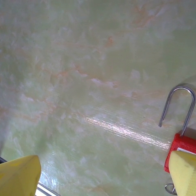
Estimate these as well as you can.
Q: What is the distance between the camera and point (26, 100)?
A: 12.5 inches, roughly.
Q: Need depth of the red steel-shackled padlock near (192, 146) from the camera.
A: The camera is 6.8 inches from the red steel-shackled padlock near (192, 146).
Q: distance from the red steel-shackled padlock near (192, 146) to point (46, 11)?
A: About 11.0 inches apart.
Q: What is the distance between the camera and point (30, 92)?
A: Around 12.1 inches.
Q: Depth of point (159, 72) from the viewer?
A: Roughly 7.5 inches from the viewpoint.
